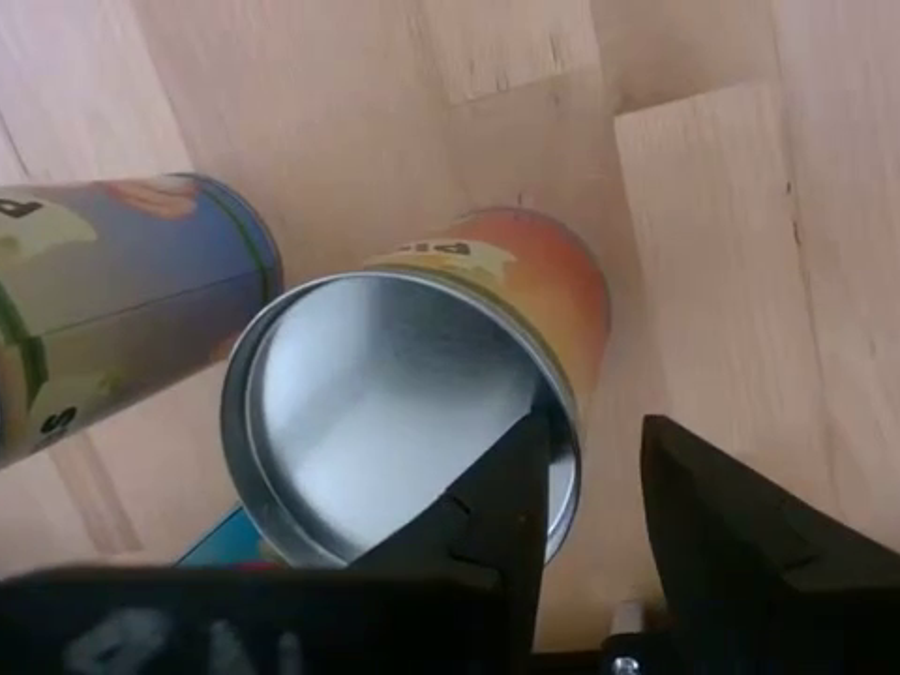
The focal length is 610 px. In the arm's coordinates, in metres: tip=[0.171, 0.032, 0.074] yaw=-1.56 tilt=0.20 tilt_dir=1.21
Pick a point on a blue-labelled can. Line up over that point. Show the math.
Blue-labelled can: pixel (96, 282)
Where the gripper would land: (628, 315)
Offset right in the image: about -0.124 m
Offset up in the image: about 0.018 m
Image right, in the arm's axes = (cos(yaw), sin(yaw)) = (cos(-1.56), sin(-1.56)) = (0.011, -1.000)
Image up, in the arm's axes = (-sin(yaw), cos(yaw)) = (1.000, 0.011)
Move = offset right * image right + offset up * image up = -0.124 * (0.011, -1.000) + 0.018 * (1.000, 0.011) = (0.017, 0.124) m
Target = tip + move = (0.171, 0.032) + (0.017, 0.124) = (0.188, 0.156) m
Length of the move = sqrt(0.017^2 + 0.124^2) = 0.125 m
Lined up to begin with (within 0.02 m)? 0.125 >= 0.02, so no
